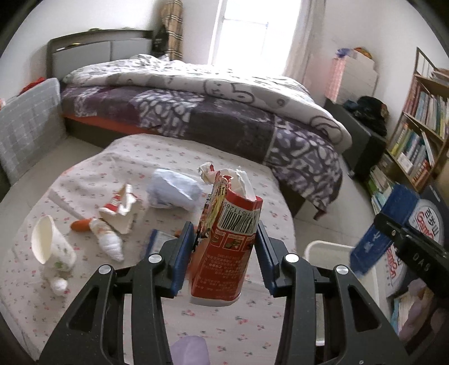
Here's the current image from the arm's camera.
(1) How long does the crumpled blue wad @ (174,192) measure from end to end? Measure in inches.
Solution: 4.1 in
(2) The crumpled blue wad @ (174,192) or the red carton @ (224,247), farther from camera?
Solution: the crumpled blue wad
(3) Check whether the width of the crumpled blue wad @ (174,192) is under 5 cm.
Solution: no
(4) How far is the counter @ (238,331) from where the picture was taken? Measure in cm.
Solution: 17.9 cm
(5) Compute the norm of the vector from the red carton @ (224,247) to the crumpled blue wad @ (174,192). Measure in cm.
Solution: 20.1 cm
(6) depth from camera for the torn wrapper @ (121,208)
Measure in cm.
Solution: 25.5 cm
